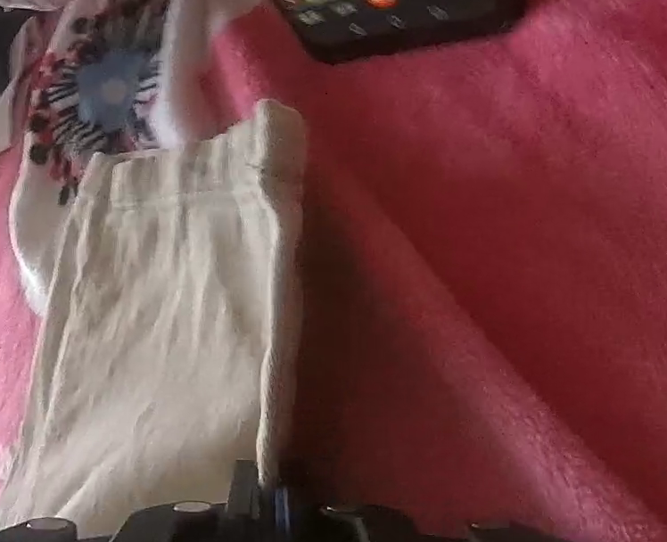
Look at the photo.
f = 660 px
Estimate the true distance between the spot at (322,179) and the spot at (447,325). In cm, please. -> 5.4
From where the camera stands, is the spot at (234,201) or the spot at (159,165) closer? -> spot at (234,201)
How far is the spot at (171,288) to the spot at (121,324), in cm? -> 2.2
how far the spot at (117,69) from the spot at (159,165)
In cm, please. -> 10.1
The spot at (447,325) or the spot at (117,69), which one's closer? -> spot at (447,325)
